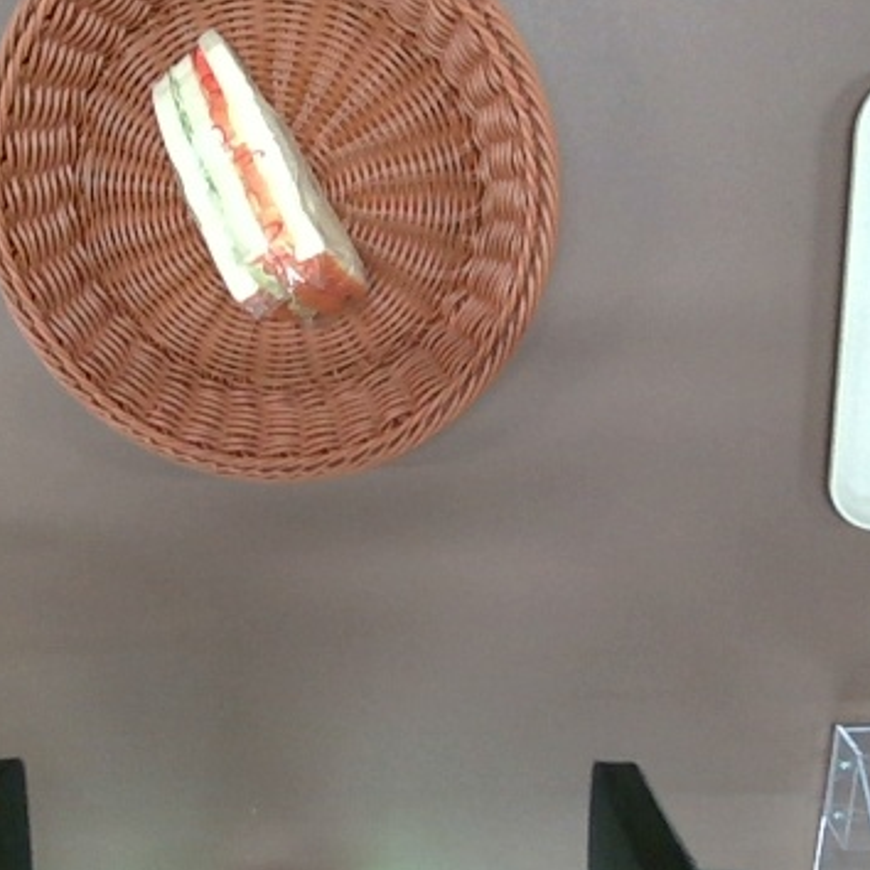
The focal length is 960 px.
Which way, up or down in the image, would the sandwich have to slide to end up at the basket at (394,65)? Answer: Up.
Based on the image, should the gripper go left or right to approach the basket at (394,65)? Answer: Right.
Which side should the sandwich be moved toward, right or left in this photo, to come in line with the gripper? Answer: Right.
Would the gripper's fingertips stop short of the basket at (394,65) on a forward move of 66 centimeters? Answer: Nope.
